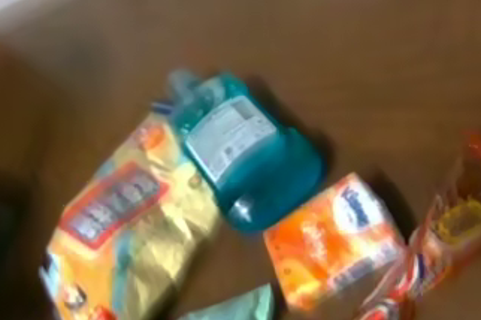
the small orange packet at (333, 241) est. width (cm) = 7
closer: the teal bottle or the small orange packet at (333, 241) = small orange packet
